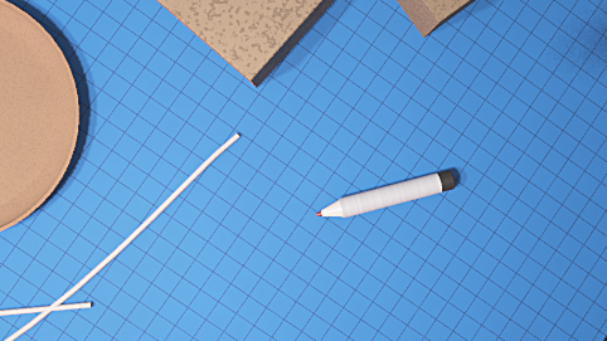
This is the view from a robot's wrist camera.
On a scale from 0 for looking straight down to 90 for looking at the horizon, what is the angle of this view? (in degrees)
2
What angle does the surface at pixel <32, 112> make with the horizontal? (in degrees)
0
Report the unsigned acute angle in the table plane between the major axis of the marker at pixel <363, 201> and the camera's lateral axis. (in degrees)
14
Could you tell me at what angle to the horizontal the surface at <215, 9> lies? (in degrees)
0
